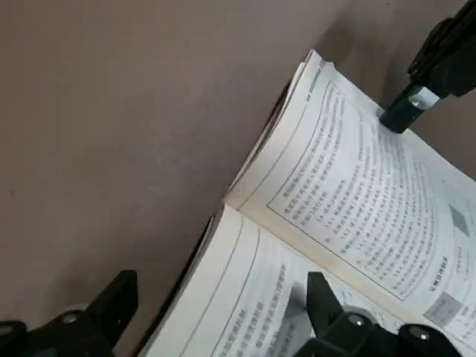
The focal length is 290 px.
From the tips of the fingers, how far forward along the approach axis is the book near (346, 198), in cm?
3.6 cm.
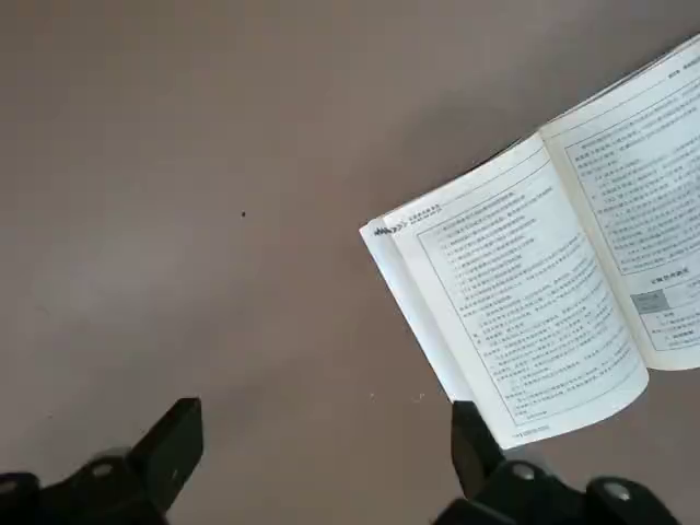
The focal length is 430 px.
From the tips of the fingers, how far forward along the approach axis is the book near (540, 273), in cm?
18.0 cm.
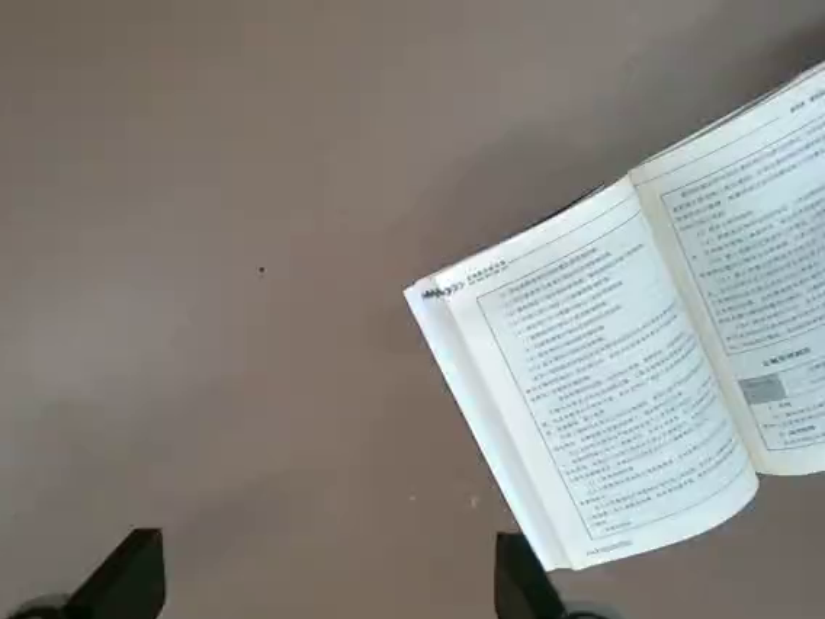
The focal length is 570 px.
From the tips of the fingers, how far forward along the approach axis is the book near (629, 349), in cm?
20.6 cm.
